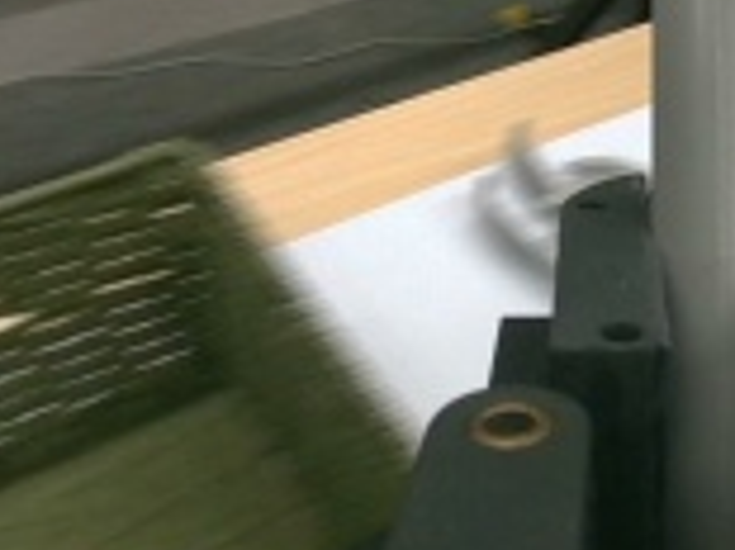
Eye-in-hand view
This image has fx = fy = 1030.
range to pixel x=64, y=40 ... 1814 mm
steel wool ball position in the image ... no steel wool ball in view
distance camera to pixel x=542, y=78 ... 653 mm
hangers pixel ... not in frame
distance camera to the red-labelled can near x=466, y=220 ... not in the image
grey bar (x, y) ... x=718, y=210
